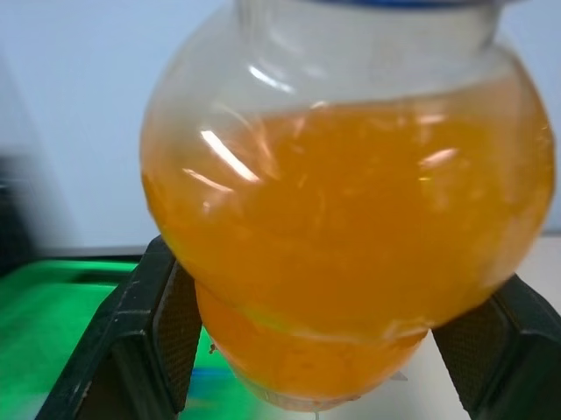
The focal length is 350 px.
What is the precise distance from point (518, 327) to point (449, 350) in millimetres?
21

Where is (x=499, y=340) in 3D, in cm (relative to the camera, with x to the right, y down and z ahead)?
(4.0, 2.4, 6.3)

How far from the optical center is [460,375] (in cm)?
7.5

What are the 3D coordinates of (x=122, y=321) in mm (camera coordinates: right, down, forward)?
(-27, 19, 59)

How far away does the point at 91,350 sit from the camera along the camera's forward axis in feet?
0.185

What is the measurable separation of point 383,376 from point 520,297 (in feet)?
0.139

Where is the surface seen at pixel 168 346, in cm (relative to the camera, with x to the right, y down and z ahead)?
(-2.1, 2.5, 6.3)

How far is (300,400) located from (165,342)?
4.1 cm

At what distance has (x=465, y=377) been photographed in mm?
73

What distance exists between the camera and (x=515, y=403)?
6.3cm

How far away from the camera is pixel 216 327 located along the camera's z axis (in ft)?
0.236

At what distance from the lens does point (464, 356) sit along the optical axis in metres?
0.072

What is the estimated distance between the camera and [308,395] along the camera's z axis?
7.8 centimetres

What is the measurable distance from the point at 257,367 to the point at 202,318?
0.054ft

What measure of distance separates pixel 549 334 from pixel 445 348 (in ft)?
0.079

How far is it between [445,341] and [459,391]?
0.012m

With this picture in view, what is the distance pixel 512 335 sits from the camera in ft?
0.198

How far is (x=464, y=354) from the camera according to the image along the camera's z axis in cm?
7.2
